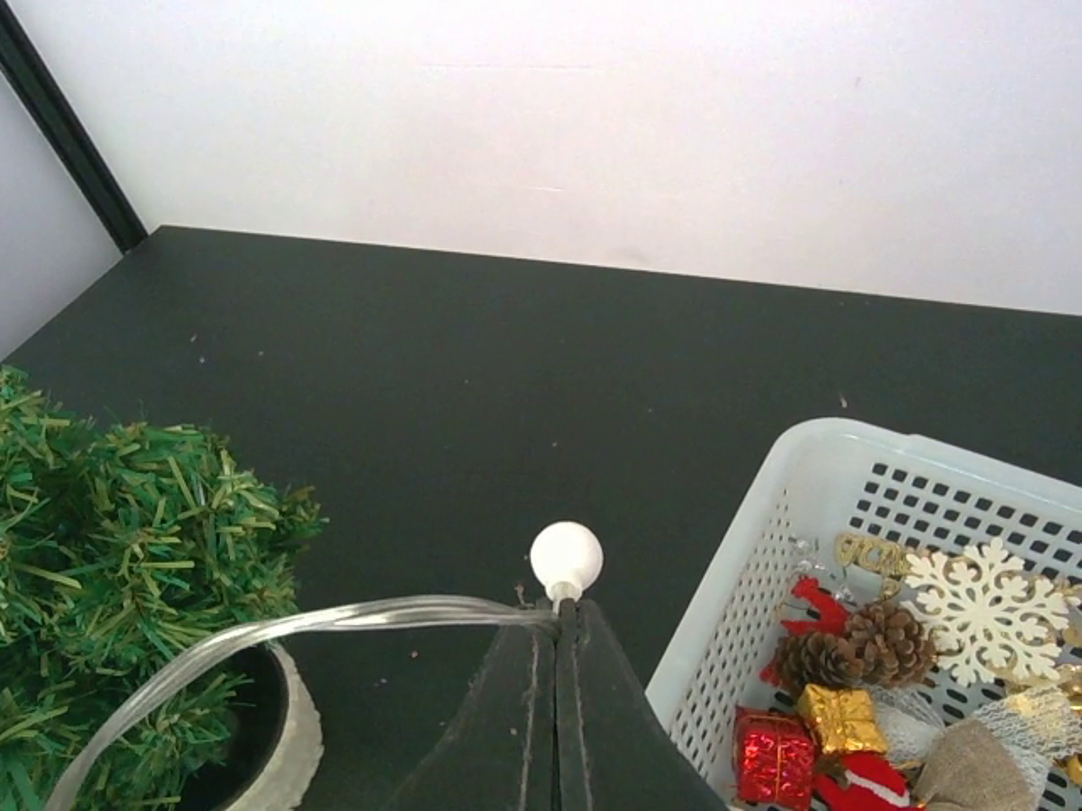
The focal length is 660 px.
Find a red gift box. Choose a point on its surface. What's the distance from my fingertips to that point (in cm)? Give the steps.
Where the fingertips would meet: at (553, 637), depth ≈ 9.6 cm
Red gift box: at (775, 747), depth ≈ 31.5 cm
Forward = object depth - fingertip depth = 31.5 - 9.6 = 21.9 cm
Right of the fingertips ≈ 11.3 cm
Down from the fingertips ≈ 13.0 cm
Total distance = √(forward² + right² + down²) = √(21.9² + 11.3² + 13.0²) = 27.9 cm
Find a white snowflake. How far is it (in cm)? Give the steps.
Pixel: (993, 617)
Opposite edges: (983, 547), (990, 680)
Size in pixels = √((990 - 983)² + (680 - 547)²) = 133 px
Physical size ≈ 7.3 cm
Distance from the camera = focal length × physical size / size in pixels = 660 × 7.3 / 133 = 36.2 cm
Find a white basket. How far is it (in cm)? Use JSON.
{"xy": [836, 477], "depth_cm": 37.6}
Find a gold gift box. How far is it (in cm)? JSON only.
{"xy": [839, 717], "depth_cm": 32.4}
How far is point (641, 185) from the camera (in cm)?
58.8
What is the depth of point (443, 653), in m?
0.413
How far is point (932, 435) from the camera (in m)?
0.485
